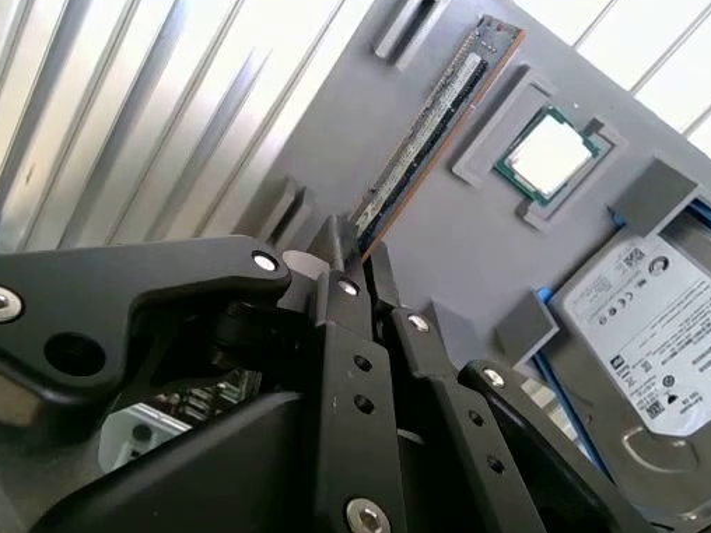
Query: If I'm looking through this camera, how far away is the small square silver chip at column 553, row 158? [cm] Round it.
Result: It's roughly 27 cm from the lens.
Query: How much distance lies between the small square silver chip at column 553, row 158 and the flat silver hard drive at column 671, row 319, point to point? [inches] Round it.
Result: Estimated: 4 in.
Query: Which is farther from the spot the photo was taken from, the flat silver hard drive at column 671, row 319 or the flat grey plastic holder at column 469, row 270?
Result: The flat grey plastic holder is the farther one.
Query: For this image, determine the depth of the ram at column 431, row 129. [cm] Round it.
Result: Somewhere near 14 cm.
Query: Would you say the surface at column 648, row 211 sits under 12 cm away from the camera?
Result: no
